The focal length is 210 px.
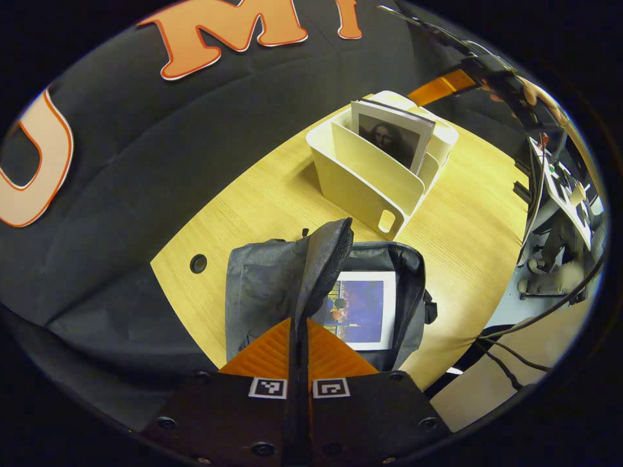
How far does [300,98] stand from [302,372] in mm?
655

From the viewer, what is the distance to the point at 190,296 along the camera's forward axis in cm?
44.9

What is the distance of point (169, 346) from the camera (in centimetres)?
47.6

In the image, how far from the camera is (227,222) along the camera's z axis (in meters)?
0.521

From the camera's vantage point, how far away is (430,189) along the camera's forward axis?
48.3cm

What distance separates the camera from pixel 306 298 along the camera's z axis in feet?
0.463

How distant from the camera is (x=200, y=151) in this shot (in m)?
0.394

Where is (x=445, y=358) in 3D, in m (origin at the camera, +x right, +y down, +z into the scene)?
(0.323, 0.320, 0.320)

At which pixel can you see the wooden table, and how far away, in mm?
(464, 240), 417 mm

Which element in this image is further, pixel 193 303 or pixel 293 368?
pixel 193 303

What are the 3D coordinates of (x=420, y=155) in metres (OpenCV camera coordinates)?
(0.213, -0.170, 0.333)

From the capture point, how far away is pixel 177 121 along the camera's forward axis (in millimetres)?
288

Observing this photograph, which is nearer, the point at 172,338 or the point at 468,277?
the point at 468,277

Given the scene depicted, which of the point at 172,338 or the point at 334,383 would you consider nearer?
the point at 334,383

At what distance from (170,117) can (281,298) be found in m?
0.466

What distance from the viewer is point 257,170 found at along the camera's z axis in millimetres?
574

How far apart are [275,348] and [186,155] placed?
1.520 feet

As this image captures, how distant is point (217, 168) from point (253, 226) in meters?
0.202
